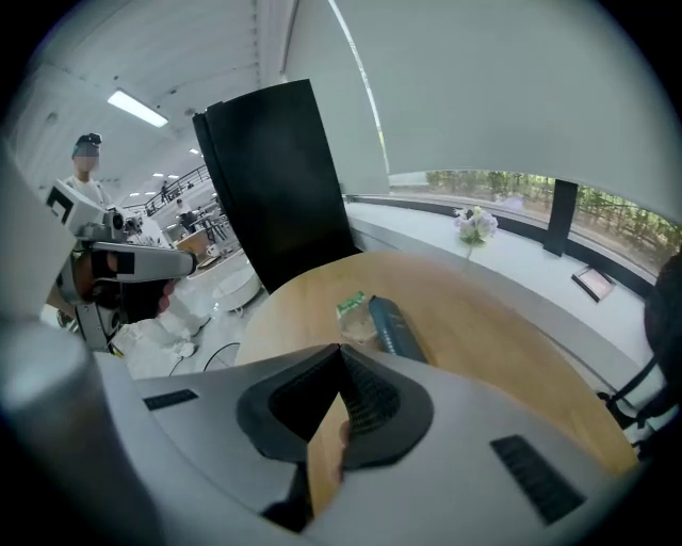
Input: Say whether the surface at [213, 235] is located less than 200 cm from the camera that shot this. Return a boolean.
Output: false
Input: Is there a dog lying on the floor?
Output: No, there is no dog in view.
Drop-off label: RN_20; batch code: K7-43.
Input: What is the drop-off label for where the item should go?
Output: The drop-off label is RN_20.
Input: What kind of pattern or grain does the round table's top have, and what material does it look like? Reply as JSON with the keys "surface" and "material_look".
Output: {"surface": "smooth, light brown", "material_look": "wood"}
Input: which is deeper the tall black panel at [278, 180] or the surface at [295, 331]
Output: the tall black panel at [278, 180]
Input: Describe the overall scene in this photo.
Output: A grey gripper with black inner pads reaches towards a round wooden table in a bright indoor space, where a dark blue-green item and a clear item with a green part are lying. Behind the table are a tall black panel, a white ledge with flowers on it, and low windows looking out on greenery. On the left, a person stands near some robotic equipment, with a large room stretching out behind.
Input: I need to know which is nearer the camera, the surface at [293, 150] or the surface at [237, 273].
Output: the surface at [293, 150]
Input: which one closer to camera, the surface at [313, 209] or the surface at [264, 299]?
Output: the surface at [313, 209]
